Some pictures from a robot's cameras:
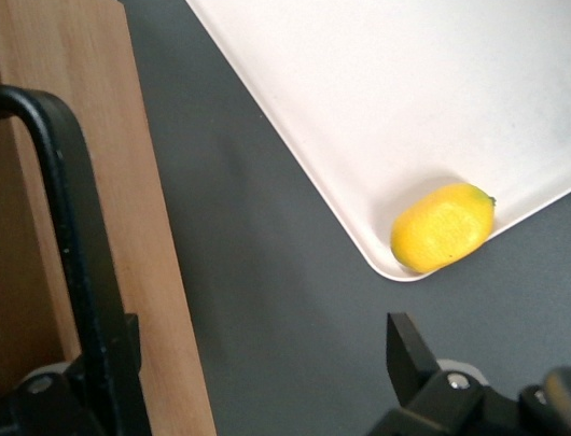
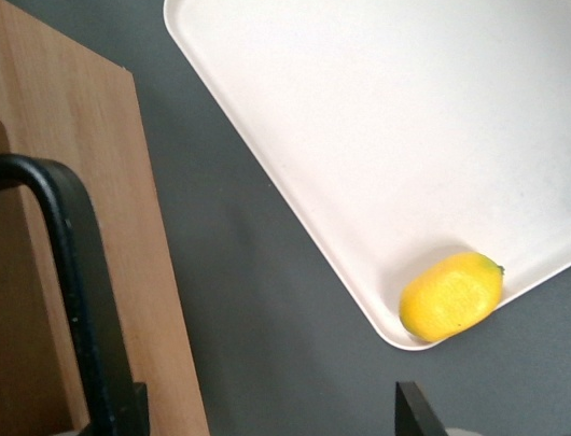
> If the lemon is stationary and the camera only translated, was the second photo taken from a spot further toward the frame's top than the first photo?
yes
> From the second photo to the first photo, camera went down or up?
down
